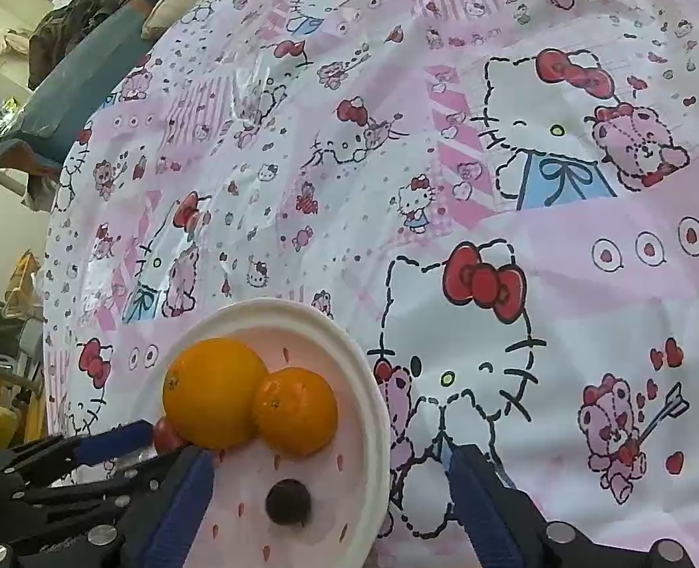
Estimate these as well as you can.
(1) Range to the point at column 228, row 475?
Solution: Maybe 8.5 in.
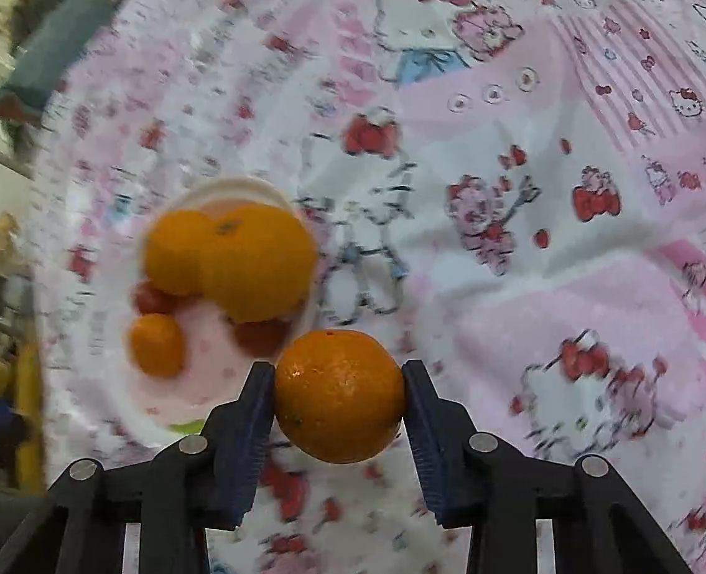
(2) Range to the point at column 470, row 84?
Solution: Maybe 8.1 in.
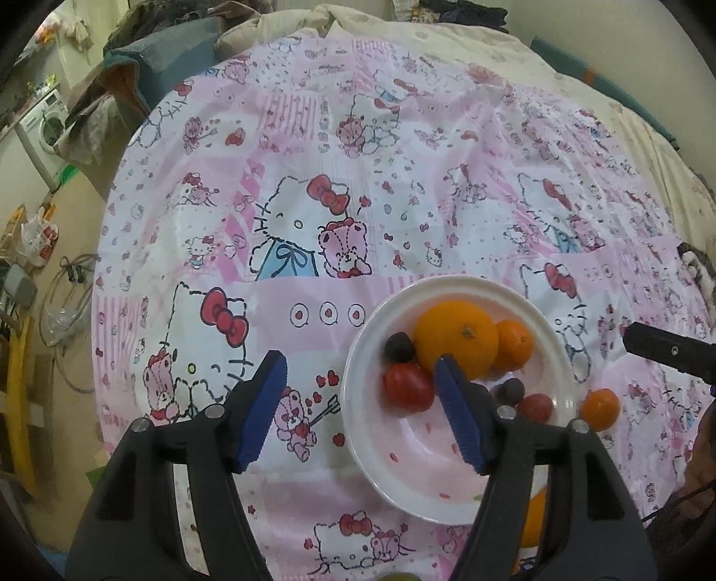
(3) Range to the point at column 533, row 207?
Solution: Maybe 11.5 in.
